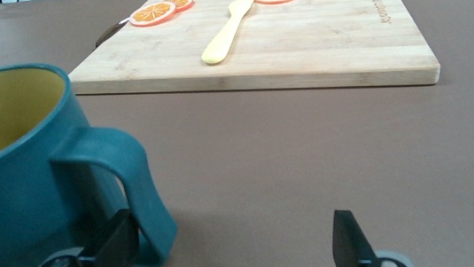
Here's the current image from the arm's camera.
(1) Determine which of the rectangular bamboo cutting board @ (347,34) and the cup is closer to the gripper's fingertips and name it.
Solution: the cup
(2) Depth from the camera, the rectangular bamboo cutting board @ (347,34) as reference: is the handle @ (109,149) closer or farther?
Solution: closer
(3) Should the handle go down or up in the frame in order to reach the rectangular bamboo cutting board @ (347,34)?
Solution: up
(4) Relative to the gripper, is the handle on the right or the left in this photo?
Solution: left
